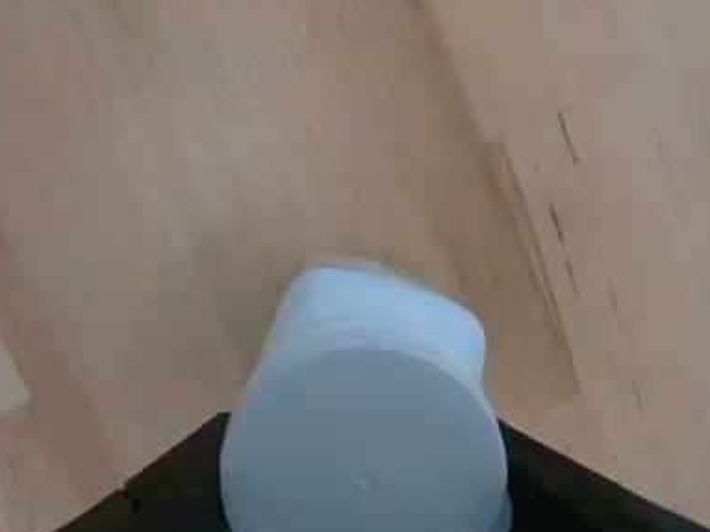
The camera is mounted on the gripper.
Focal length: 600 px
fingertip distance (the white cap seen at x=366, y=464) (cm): 3.1
